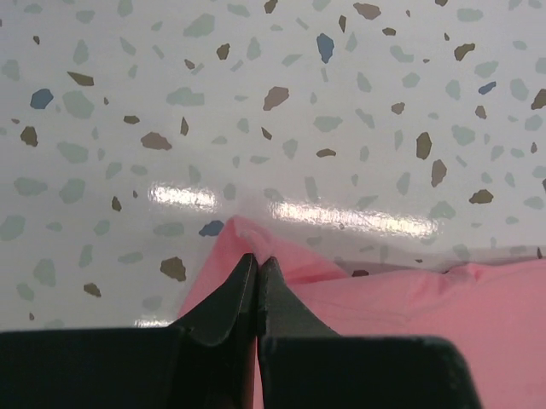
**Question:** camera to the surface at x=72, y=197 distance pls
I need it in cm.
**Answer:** 22 cm

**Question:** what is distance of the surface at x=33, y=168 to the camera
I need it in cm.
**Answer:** 22 cm

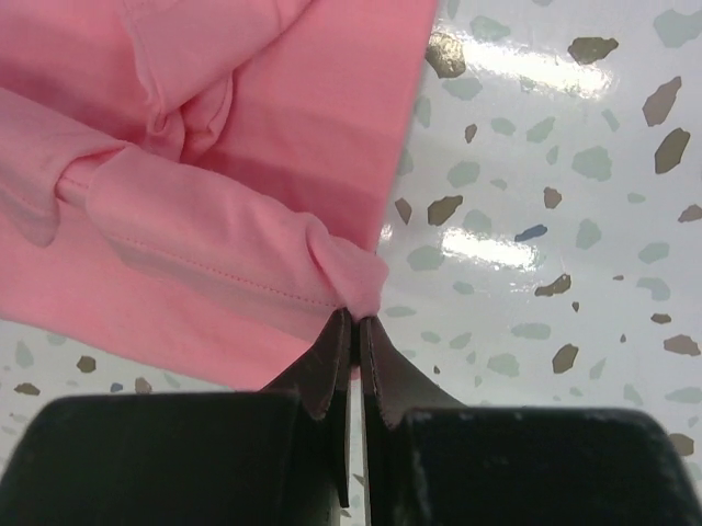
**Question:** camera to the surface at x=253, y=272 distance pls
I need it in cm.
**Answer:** 14 cm

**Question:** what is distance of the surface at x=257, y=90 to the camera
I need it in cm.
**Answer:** 20 cm

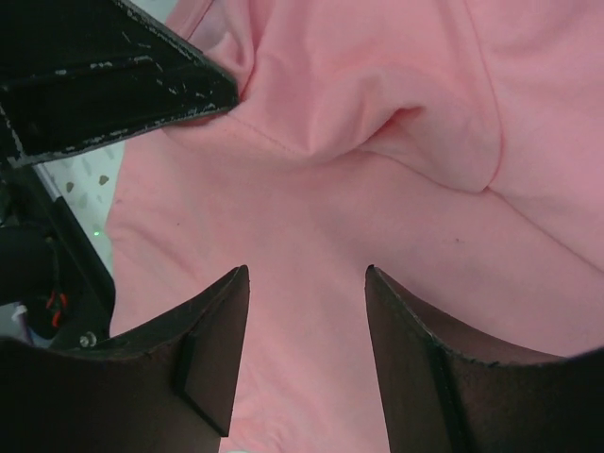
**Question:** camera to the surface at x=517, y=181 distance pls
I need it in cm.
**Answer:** 16 cm

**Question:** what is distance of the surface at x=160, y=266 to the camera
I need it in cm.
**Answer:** 27 cm

